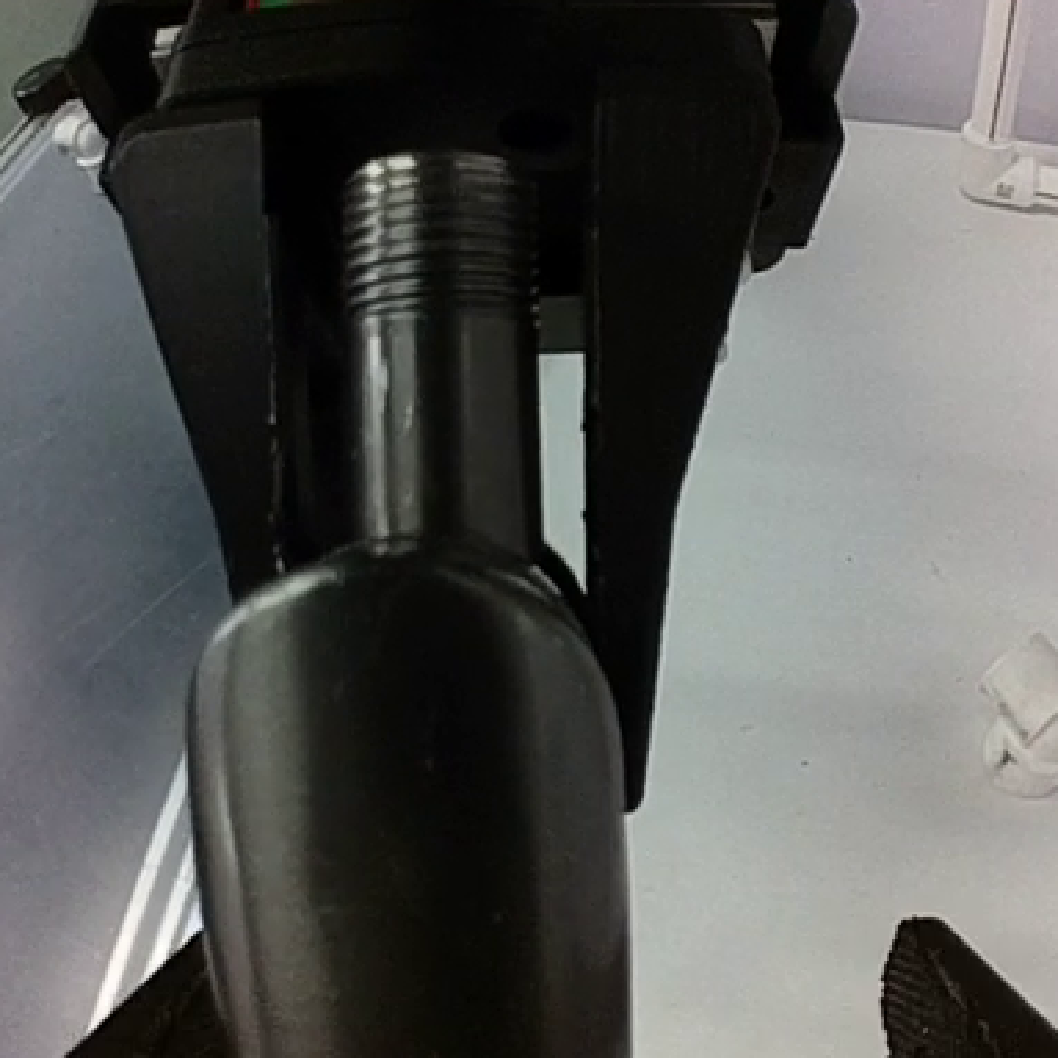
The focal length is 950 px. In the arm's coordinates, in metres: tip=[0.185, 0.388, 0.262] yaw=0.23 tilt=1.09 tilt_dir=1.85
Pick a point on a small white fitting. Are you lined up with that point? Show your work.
Small white fitting: at (1037, 719)
Going straight down, the gripper lands at: (592, 972)
Gap right in the picture: about 0.147 m
Gap up in the picture: about 0.101 m
Picture right, in the arm's axes = (cos(yaw), sin(yaw)) = (cos(0.23), sin(0.23)) = (0.974, 0.228)
Picture up, in the arm's axes = (-sin(yaw), cos(yaw)) = (-0.228, 0.974)
Move = gap right * picture right + gap up * picture up = 0.147 * (0.974, 0.228) + 0.101 * (-0.228, 0.974) = (0.120, 0.132) m
Target = tip + move = (0.185, 0.388) + (0.120, 0.132) = (0.305, 0.520) m
Length of the move = sqrt(0.120^2 + 0.132^2) = 0.178 m
Lined up (within 0.02 m)? 0.178 >= 0.02, so no
